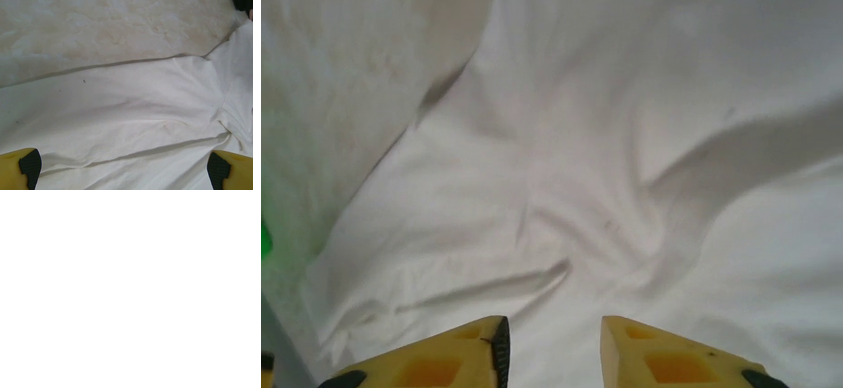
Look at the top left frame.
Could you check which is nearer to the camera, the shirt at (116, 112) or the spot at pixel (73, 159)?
the spot at pixel (73, 159)

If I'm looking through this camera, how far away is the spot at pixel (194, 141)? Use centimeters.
approx. 26.5cm

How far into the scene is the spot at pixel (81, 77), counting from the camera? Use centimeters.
approx. 22.0cm

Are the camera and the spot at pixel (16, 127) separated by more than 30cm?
no

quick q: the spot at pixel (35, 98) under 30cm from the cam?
yes

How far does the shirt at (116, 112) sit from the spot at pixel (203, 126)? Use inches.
approx. 6.0in

